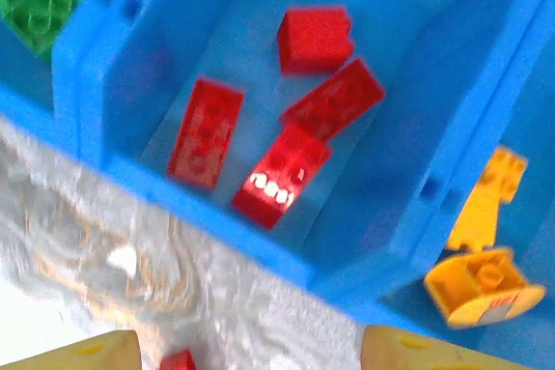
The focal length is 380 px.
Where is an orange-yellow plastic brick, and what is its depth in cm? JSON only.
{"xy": [479, 289], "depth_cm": 22.5}
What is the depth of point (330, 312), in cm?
26.6
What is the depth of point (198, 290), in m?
0.257
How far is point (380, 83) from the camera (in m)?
0.271
